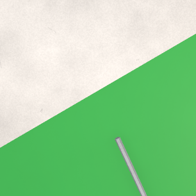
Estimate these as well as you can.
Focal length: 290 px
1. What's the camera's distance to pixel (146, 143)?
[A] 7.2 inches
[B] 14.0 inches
A
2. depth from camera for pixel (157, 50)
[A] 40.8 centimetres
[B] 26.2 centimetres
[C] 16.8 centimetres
C
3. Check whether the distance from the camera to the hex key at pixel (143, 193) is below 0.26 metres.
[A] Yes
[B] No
A
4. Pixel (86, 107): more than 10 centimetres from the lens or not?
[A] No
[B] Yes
B
